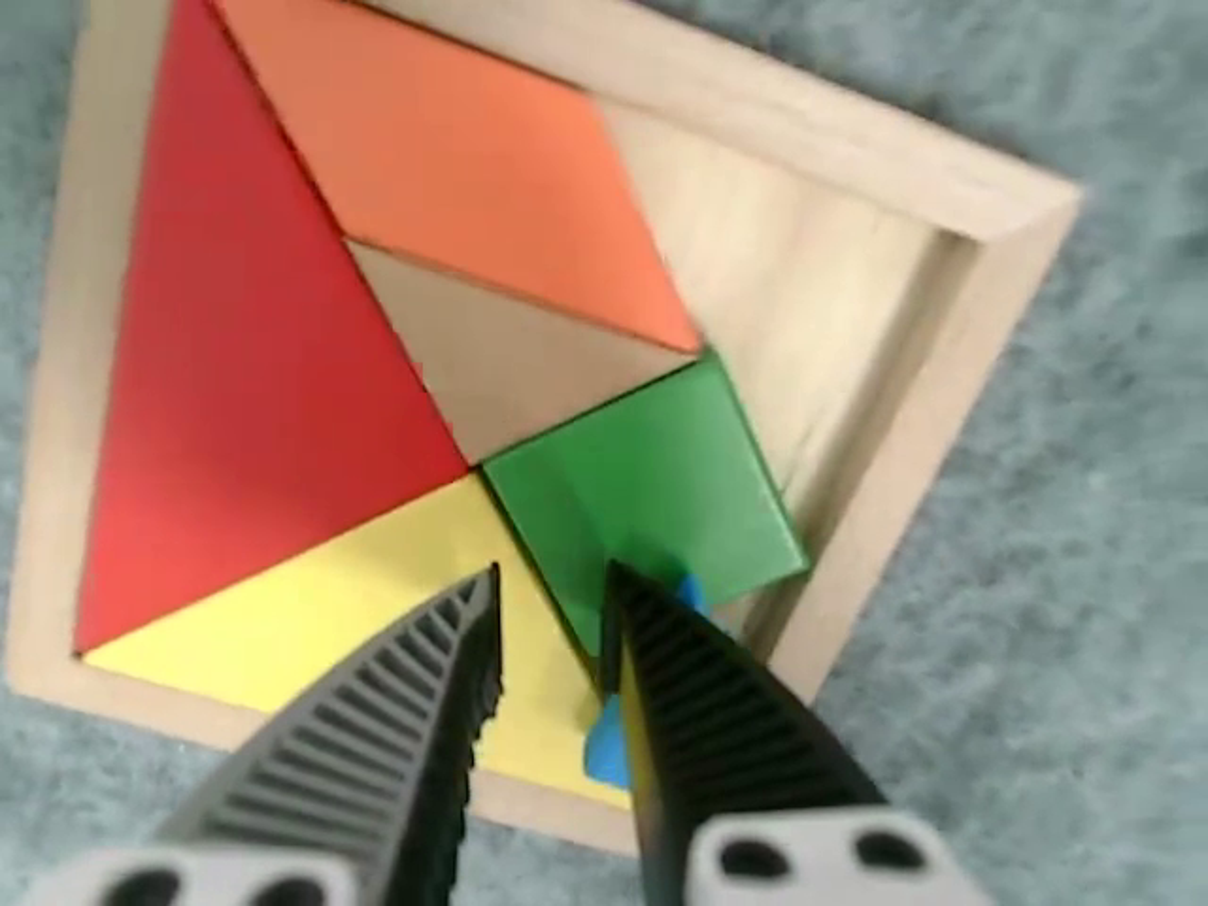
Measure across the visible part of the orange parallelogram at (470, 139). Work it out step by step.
Physical span ≈ 2.2 cm
Edge pixels: (425, 262), (500, 60)
Apparent span = √((500 - 425)² + (262 - 60)²) = 215 px
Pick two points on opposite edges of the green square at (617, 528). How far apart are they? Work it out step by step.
Physical span ≈ 3.2 cm
Edge pixels: (538, 568), (762, 458)
Apparent span = √((762 - 538)² + (568 - 458)²) = 250 px
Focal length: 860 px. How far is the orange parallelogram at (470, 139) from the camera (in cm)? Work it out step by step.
Depth = focal length · physical span / apparent span = 860 · 2.2 / 215 = 8.8 cm
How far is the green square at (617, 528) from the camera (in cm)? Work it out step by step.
Depth = focal length · physical span / apparent span = 860 · 3.2 / 250 = 11.0 cm
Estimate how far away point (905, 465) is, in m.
0.10
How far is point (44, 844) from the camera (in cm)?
14.6
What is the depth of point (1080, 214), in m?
0.10
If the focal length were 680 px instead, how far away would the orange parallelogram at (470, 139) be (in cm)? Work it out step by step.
Depth = focal length · physical span / apparent span = 680 · 2.2 / 215 = 7.0 cm
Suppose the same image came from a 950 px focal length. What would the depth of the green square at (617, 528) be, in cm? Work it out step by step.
Depth = focal length · physical span / apparent span = 950 · 3.2 / 250 = 12.2 cm
